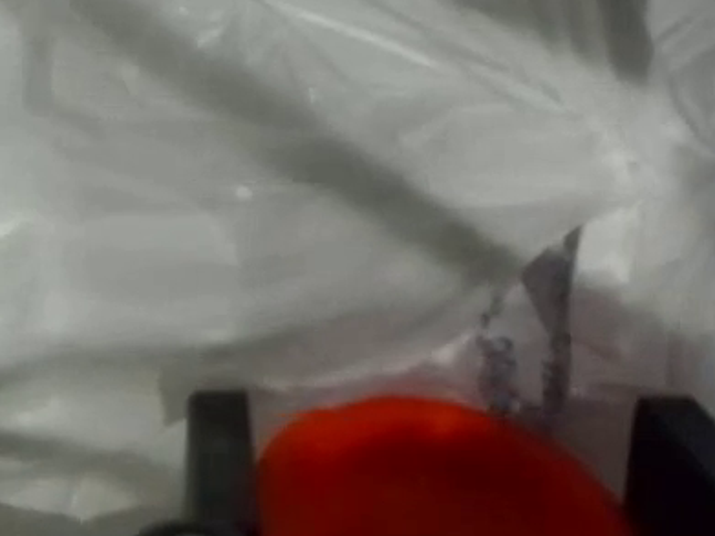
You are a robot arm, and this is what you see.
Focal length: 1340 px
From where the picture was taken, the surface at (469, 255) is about 18 cm away.
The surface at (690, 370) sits 19 cm from the camera.
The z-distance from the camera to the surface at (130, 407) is 19 cm.
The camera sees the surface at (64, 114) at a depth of 17 cm.
